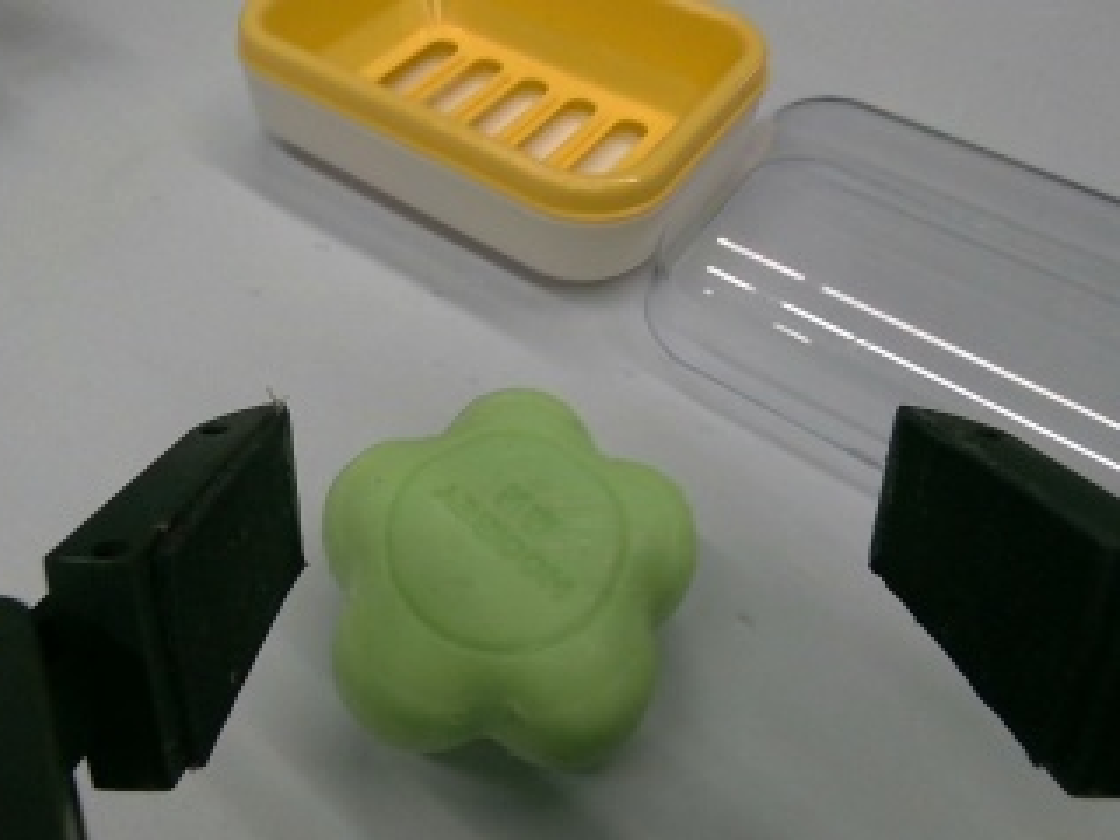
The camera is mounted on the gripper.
3D distance between the soap bar at (x=512, y=540) and the lid at (x=904, y=271) (inches): 6
the soap bar measured width (inches): 2
distance camera to the lid at (x=904, y=271) (inches): 8
